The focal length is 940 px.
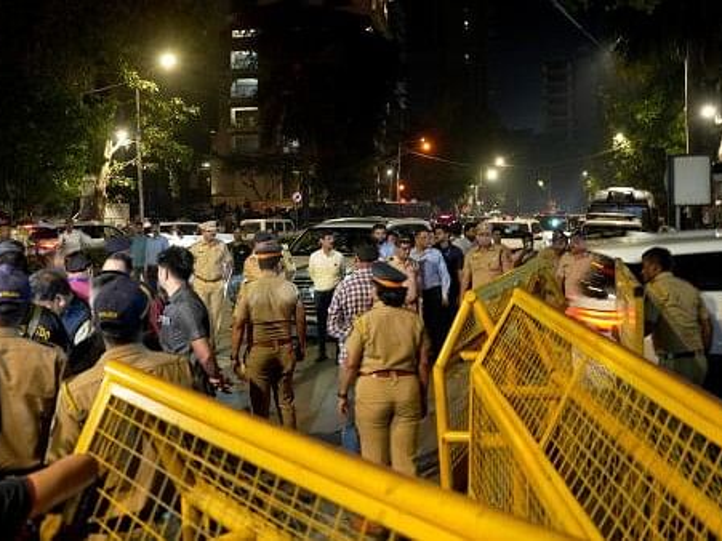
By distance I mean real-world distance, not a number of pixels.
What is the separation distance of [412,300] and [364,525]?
332 inches

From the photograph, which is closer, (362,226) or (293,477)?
(293,477)

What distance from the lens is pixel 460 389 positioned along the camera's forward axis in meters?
6.36

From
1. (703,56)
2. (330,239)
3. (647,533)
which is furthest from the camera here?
(703,56)

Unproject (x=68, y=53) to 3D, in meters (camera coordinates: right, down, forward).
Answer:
(-10.21, -7.56, 32.99)

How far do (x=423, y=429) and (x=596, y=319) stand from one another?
1899mm

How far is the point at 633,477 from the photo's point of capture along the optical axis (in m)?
2.82

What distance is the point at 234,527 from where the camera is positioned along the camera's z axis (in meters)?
2.42

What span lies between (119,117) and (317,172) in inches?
591

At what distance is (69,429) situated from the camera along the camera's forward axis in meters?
3.63

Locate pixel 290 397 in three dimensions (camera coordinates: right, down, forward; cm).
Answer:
(-57, 104, 768)

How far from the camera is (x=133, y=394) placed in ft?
9.11

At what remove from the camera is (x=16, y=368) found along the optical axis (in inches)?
156

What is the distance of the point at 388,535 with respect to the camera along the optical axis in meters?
2.02

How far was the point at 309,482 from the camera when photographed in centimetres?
205

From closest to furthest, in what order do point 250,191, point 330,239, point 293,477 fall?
point 293,477 → point 330,239 → point 250,191

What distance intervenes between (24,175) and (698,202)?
23834mm

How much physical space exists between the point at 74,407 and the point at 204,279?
8.73m

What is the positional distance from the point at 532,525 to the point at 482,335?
464 cm

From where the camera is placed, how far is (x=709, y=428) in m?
2.28

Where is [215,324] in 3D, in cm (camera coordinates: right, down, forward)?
(-193, 71, 1250)

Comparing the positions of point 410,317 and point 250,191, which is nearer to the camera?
point 410,317

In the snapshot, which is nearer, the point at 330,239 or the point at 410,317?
the point at 410,317
